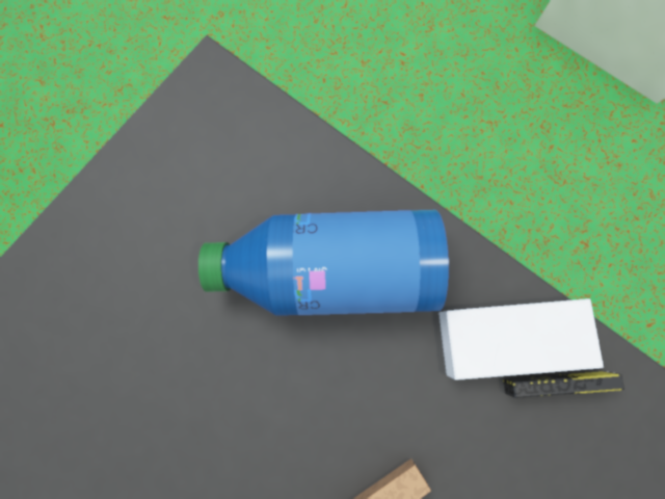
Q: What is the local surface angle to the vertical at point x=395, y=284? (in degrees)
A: ~57 deg.
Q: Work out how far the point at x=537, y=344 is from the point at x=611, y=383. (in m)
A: ~0.05 m.
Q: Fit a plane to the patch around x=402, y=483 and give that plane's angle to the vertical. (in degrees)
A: ~90 deg.
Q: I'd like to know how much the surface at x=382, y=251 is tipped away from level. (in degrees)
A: ~2 deg.
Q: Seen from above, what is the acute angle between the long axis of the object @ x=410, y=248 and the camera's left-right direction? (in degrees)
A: ~2 deg.
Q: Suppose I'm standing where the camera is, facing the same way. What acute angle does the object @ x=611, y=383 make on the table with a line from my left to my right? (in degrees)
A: ~4 deg.
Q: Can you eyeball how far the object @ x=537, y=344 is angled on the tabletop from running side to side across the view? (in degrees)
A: ~5 deg.
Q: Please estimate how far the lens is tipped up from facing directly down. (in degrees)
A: ~10 deg.
